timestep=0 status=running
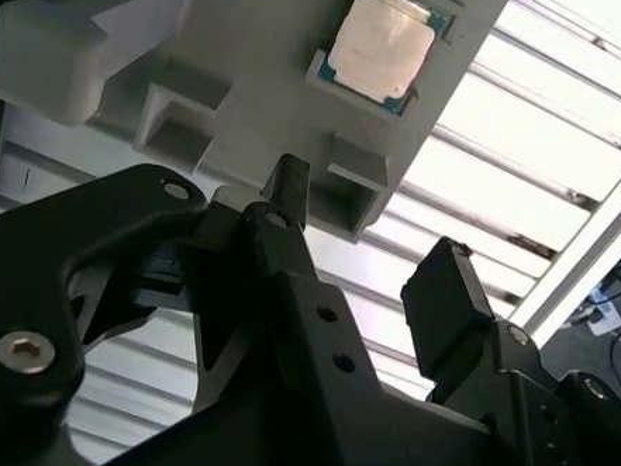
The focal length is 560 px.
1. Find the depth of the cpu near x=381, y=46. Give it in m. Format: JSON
{"answer_m": 0.272}
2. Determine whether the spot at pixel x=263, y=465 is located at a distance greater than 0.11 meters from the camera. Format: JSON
{"answer": false}
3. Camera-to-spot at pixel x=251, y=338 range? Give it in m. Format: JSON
{"answer_m": 0.094}
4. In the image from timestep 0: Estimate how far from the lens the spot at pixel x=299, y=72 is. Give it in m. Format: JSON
{"answer_m": 0.296}
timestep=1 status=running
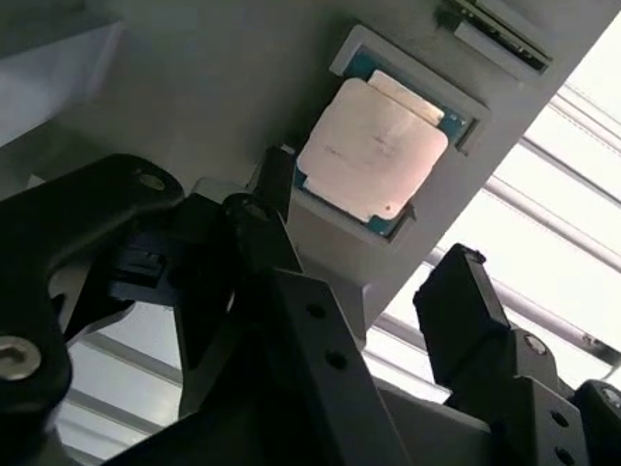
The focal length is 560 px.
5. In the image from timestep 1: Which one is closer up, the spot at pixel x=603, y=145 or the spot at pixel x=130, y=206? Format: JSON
{"answer": "spot at pixel x=130, y=206"}
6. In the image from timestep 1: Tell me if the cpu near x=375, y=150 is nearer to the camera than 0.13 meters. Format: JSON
{"answer": false}
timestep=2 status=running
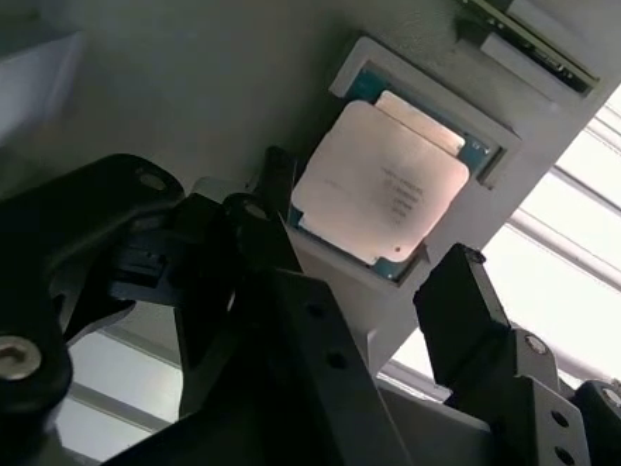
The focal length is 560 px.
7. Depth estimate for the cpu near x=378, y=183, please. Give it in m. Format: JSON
{"answer_m": 0.165}
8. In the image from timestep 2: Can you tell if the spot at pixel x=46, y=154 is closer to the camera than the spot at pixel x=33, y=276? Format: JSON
{"answer": false}
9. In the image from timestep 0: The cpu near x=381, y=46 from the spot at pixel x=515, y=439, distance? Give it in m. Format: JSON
{"answer_m": 0.225}
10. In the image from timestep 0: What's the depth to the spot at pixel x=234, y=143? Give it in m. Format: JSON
{"answer_m": 0.318}
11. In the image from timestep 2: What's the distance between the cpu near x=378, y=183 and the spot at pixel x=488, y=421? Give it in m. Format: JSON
{"answer_m": 0.085}
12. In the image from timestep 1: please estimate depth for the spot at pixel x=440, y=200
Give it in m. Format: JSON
{"answer_m": 0.217}
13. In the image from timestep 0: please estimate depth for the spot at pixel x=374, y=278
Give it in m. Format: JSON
{"answer_m": 0.366}
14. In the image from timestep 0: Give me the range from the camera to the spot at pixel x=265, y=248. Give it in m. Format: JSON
{"answer_m": 0.102}
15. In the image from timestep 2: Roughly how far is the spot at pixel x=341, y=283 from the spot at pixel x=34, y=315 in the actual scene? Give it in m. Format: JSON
{"answer_m": 0.136}
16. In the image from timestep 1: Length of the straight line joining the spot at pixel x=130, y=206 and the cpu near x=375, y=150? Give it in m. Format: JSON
{"answer_m": 0.113}
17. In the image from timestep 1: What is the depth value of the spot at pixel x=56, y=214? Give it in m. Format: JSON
{"answer_m": 0.088}
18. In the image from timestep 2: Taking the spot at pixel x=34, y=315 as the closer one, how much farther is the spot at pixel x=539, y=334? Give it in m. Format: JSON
{"answer_m": 0.143}
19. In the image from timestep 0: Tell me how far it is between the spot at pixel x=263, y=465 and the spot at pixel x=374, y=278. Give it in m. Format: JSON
{"answer_m": 0.302}
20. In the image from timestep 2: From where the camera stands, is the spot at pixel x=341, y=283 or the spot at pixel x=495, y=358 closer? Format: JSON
{"answer": "spot at pixel x=495, y=358"}
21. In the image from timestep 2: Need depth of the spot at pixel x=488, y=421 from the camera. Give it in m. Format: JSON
{"answer_m": 0.095}
